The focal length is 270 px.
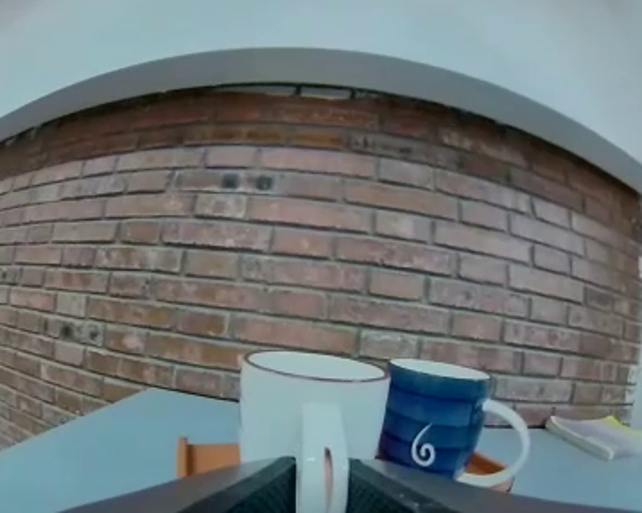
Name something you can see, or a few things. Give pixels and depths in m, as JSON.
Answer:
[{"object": "blue cup", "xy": [438, 418], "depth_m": 0.132}, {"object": "brick wall", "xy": [277, 252], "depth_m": 0.517}, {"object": "white cup", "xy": [309, 406], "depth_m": 0.095}]

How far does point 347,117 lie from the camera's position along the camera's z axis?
23.17 inches

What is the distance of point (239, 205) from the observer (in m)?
0.54

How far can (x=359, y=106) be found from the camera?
596 mm

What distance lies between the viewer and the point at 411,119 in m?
0.59

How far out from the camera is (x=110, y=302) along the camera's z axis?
49.8 cm

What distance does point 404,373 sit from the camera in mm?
154

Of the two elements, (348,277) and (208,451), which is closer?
(208,451)

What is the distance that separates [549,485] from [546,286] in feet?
1.38

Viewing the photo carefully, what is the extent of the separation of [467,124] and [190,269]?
0.68 metres

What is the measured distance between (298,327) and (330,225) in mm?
203

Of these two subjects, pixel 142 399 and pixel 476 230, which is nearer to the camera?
pixel 142 399

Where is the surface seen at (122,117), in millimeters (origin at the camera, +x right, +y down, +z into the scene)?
(-496, -389, 609)

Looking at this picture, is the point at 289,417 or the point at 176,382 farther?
the point at 176,382

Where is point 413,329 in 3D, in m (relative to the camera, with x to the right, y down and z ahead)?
(0.175, 0.131, 0.481)

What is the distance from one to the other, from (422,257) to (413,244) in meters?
0.03

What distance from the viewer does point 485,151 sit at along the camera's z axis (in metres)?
0.57

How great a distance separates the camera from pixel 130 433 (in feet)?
0.86
